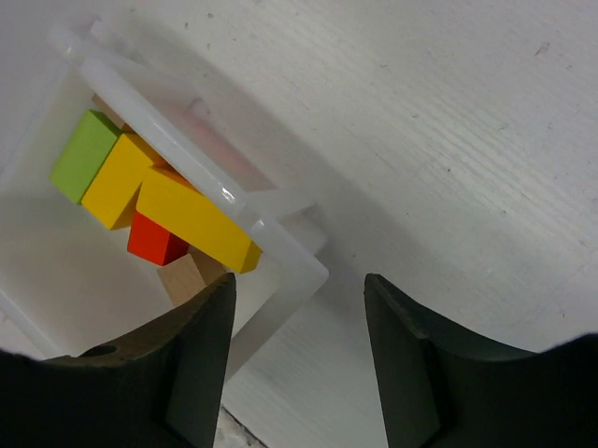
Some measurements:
1. How far back from the lens is the green block seen at x=84, y=154? Tell me briefly.
Roughly 199 mm from the viewpoint.
2. Depth estimate for the surface at x=54, y=178, please. Answer in a sentence.
It's about 208 mm away.
3. Length of the straight line joining the long yellow block seen at x=196, y=219 and the plain block seen at x=192, y=280? Tell me briefly.
About 39 mm apart.
4. What depth does the camera see the long yellow block seen at x=196, y=219 at? Tell me briefly.
Estimated at 182 mm.
5. Which sits in front relative to the camera, the surface at x=277, y=399 or the surface at x=429, y=200? Answer in a sentence.
It's the surface at x=429, y=200.
6. Report the depth value at the red block seen at x=154, y=241. Tell me briefly.
198 mm.
